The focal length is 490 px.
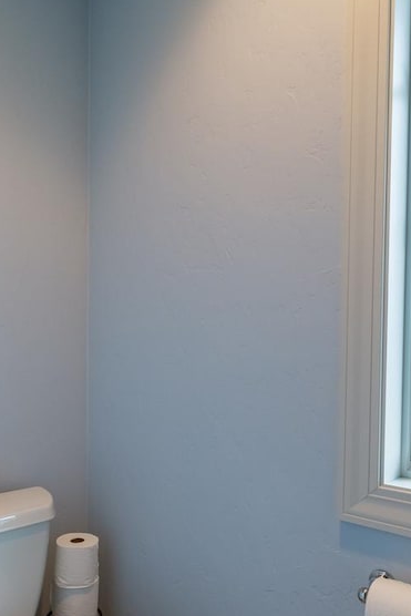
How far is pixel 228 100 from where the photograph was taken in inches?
49.9

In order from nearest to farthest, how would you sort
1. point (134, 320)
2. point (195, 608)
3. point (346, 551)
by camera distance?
point (346, 551) → point (195, 608) → point (134, 320)

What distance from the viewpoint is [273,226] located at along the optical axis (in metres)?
1.14

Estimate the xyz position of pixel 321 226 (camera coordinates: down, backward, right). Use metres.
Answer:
(-0.16, -1.06, 0.23)

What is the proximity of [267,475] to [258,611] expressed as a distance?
1.06ft

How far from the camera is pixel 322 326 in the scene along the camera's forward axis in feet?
3.41

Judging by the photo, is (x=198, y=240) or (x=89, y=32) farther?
(x=89, y=32)

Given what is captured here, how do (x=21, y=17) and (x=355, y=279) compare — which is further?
(x=21, y=17)

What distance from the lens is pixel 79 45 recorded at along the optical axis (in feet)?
5.55

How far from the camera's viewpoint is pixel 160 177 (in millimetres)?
1416

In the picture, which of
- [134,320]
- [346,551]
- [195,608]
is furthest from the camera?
[134,320]

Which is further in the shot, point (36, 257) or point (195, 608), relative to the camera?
point (36, 257)

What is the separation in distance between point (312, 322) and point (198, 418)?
1.30ft

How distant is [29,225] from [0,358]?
411mm

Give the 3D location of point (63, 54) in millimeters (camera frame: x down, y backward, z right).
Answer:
(-774, -1642, -448)

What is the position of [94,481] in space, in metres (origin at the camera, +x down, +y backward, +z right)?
(0.57, -1.53, -0.37)

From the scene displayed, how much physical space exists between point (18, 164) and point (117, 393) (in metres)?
0.74

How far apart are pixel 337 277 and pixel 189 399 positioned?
492mm

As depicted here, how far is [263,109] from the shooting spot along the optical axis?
119cm

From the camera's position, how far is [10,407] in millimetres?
1393

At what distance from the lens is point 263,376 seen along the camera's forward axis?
1124 mm

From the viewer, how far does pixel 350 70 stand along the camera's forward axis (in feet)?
3.43

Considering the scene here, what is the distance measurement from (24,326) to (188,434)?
1.98 ft
